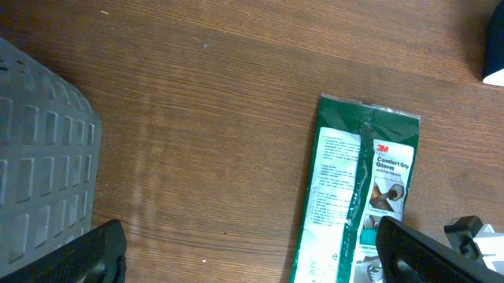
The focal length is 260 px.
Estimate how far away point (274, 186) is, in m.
0.322
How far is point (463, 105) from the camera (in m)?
0.351
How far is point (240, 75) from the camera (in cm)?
32.5
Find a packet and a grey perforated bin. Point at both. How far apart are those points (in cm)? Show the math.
Packet: pixel (366, 134), depth ~ 32.6 cm
Grey perforated bin: pixel (50, 119), depth ~ 19.8 cm
Difference in the image plane ~ 30.4 cm
Depth difference = 32.6 - 19.8 = 12.8 cm
Distance = sqrt(difference in the image plane**2 + depth difference**2) = sqrt(30.4**2 + 12.8**2) = 33.0 cm
